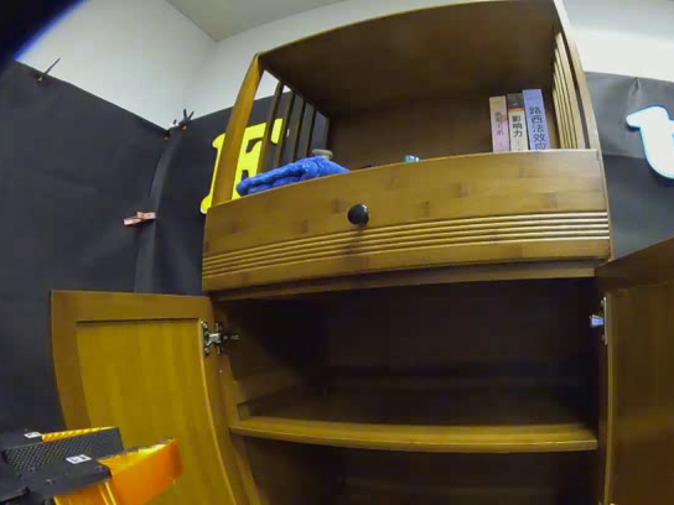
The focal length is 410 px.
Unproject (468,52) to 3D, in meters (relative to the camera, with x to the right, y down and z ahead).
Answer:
(0.210, -0.474, 0.693)

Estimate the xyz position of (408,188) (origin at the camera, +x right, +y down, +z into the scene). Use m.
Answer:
(0.080, -0.087, 0.470)

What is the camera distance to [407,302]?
83.4cm

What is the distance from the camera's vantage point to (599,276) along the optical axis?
0.352 m

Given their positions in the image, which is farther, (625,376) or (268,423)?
(268,423)

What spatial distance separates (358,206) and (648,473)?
17.09 inches

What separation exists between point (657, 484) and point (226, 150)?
30.25 inches

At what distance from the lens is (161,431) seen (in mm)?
448

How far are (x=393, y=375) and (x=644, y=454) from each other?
0.631m

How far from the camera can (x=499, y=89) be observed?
80.8 centimetres

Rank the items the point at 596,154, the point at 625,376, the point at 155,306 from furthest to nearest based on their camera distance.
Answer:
the point at 155,306
the point at 596,154
the point at 625,376

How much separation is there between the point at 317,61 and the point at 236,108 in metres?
0.207

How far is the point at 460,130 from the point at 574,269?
22.90 inches

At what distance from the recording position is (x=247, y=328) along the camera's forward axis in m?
0.672

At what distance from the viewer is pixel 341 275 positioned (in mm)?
486

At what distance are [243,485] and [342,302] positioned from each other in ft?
1.615

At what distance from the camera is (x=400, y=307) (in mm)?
837

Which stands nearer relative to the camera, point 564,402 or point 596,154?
point 596,154

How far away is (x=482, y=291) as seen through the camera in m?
0.771

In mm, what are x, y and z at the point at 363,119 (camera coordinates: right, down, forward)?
(39, -377, 959)

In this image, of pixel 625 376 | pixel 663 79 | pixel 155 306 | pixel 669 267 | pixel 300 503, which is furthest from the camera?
pixel 663 79

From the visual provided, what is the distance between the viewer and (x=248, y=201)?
0.573 m

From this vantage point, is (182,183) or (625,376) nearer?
(625,376)
